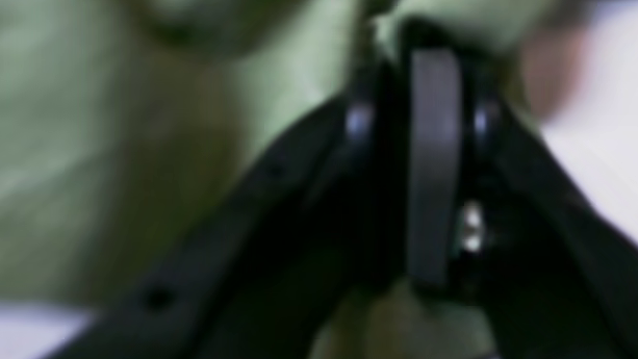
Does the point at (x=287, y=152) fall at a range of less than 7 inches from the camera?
Yes
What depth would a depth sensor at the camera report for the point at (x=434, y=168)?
~3.5 inches
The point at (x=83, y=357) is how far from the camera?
~2.4 inches
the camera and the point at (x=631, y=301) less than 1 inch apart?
No
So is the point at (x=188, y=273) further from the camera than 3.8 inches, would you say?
No
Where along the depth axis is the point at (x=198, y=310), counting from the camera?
~2.5 inches
